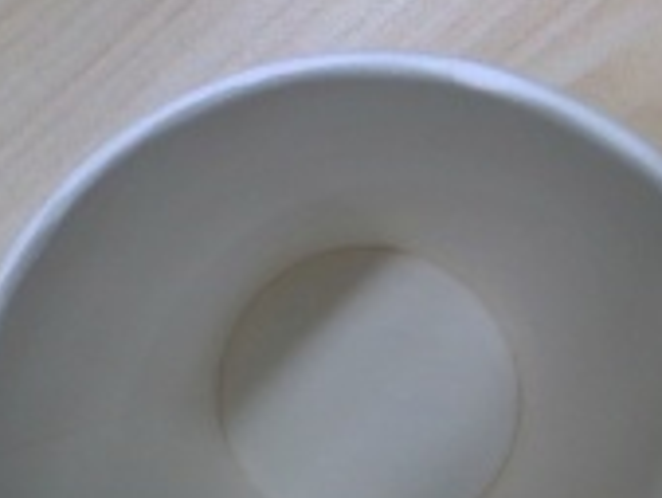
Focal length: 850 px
real distance the single cup near column 385, row 445 to pixel column 197, row 76 (centimetres) = 8.0
nearer item, the single cup near column 385, row 445 vs pixel column 197, row 76 = single cup near column 385, row 445
farther object (pixel column 174, row 170 | pixel column 213, row 343) = pixel column 213, row 343
pixel column 362, row 460 camera distance (centimetres) = 14.7
pixel column 550, row 33 distance from viewpoint (centimetres) = 17.0
depth to pixel column 5, row 221 (centimetres) = 16.8
